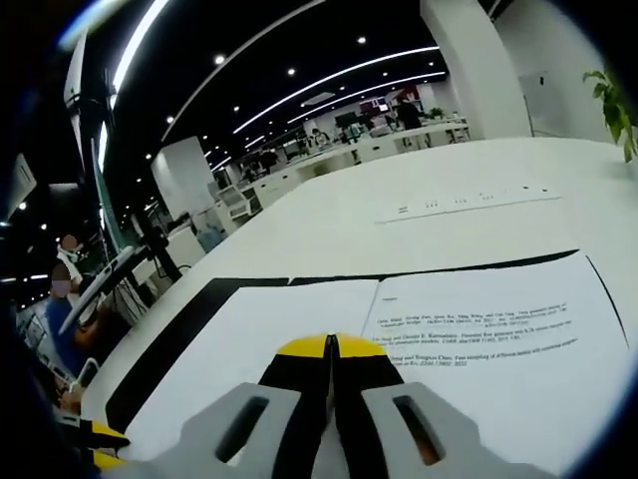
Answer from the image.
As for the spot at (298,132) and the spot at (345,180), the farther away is the spot at (298,132).
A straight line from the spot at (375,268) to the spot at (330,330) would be 8 cm long.
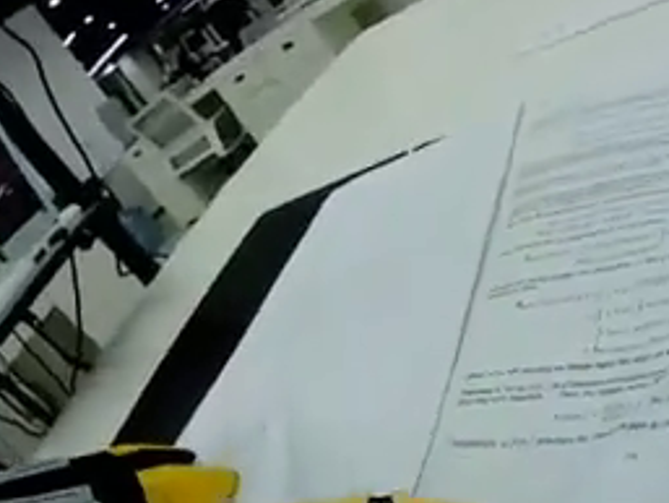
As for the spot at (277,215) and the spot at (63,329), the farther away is the spot at (63,329).
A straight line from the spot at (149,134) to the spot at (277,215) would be 314 cm long.
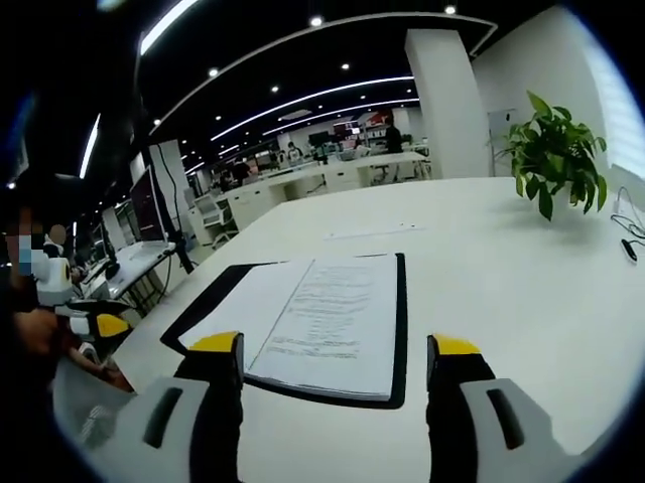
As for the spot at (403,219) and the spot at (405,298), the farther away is the spot at (403,219).
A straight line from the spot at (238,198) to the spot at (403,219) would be 269 cm long.
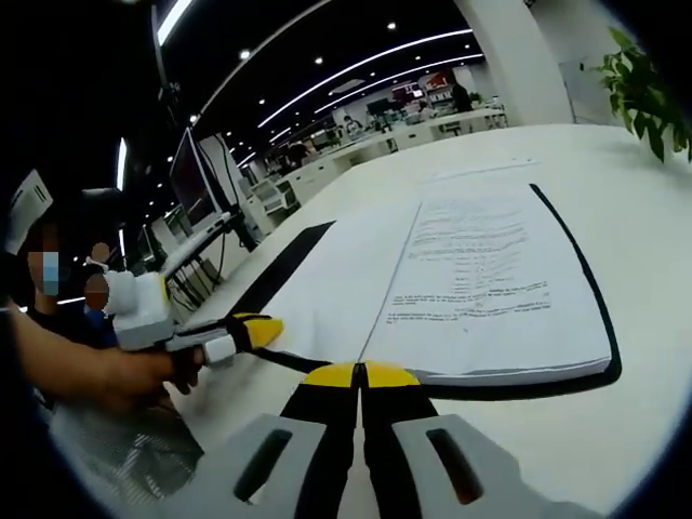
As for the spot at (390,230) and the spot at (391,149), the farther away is the spot at (391,149).
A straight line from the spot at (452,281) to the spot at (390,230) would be 15 cm long.
